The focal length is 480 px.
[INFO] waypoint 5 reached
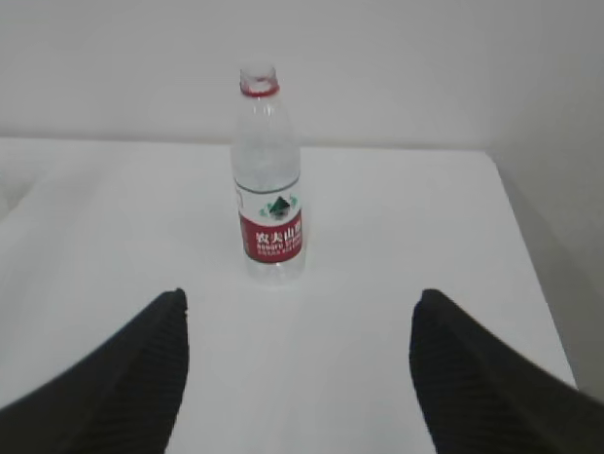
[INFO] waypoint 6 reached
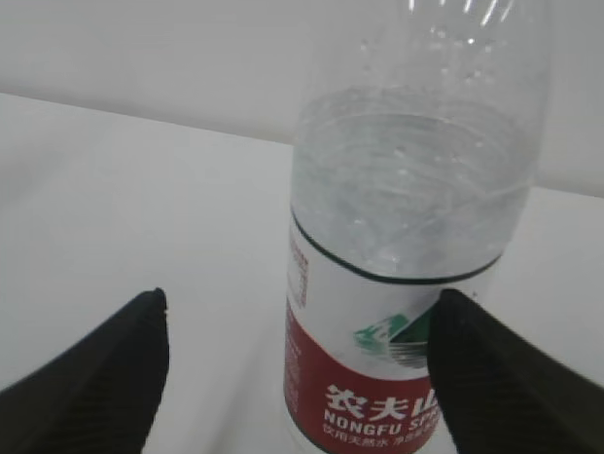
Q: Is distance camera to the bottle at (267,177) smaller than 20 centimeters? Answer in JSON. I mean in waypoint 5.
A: {"estimate": false}
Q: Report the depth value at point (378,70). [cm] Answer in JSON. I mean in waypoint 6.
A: {"estimate_cm": 37.2}
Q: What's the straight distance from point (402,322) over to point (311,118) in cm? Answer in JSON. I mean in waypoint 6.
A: {"estimate_cm": 31.2}
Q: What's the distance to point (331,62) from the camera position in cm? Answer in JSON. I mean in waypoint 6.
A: {"estimate_cm": 38.0}
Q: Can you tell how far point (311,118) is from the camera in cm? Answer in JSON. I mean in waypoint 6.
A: {"estimate_cm": 41.5}
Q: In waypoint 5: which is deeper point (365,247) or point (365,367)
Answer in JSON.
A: {"estimate": "point (365,247)"}
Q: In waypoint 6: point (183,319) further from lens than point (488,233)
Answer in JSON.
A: {"estimate": false}
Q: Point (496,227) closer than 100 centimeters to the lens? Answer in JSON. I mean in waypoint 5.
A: {"estimate": true}
